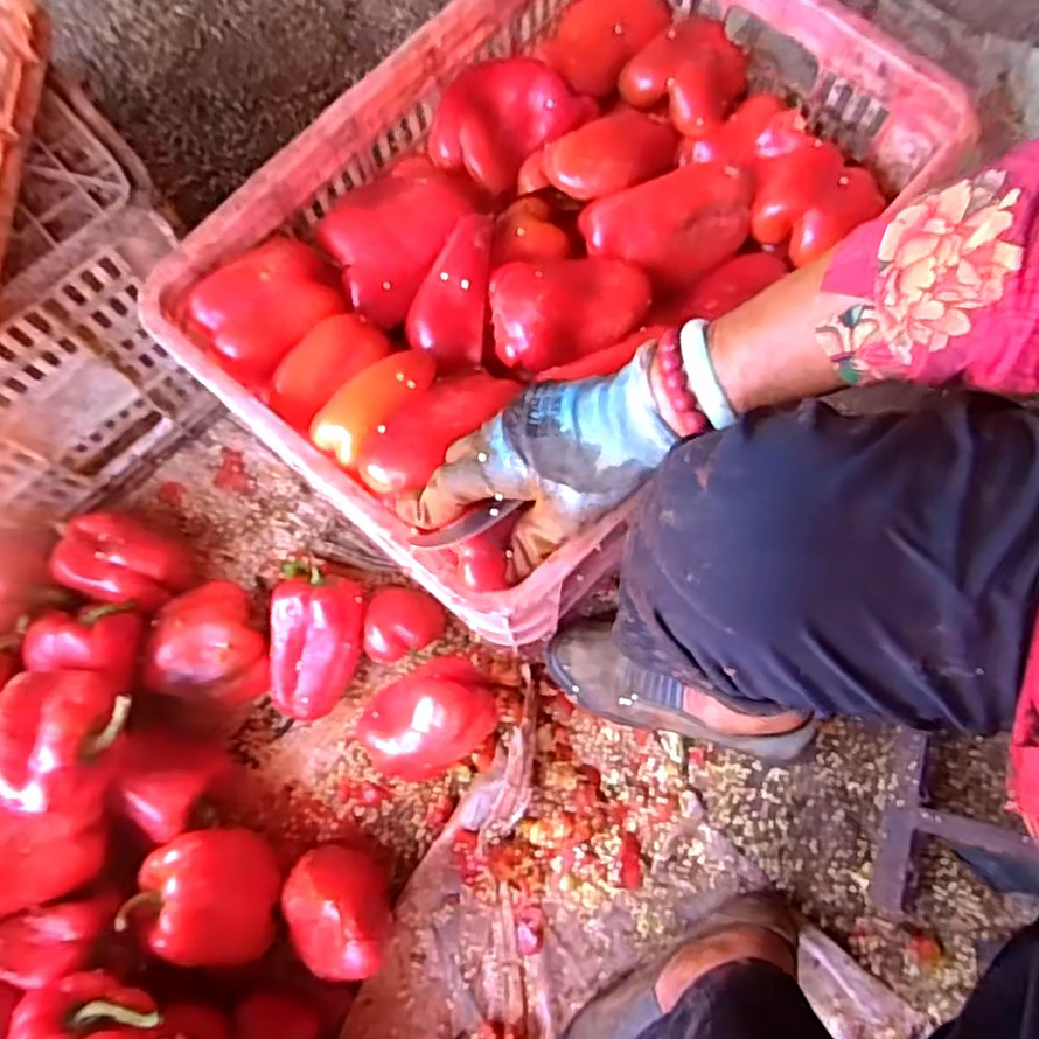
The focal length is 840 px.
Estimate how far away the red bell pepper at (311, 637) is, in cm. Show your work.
Endpoints: (318, 570), (310, 721)
True size ≈ 13.7 cm
Size in the image = sqrt((318 - 310)^2 + (721 - 570)^2) = 151 px
Depth = focal length * true size / size in the image = 840 * 13.7 / 151 = 76.2 cm
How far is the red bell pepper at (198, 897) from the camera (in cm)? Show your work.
Endpoints: (115, 922), (275, 922)
True size ≈ 13.3 cm
Size in the image = 275 - 115 = 160 px
Depth = focal length * true size / size in the image = 840 * 13.3 / 160 = 69.8 cm
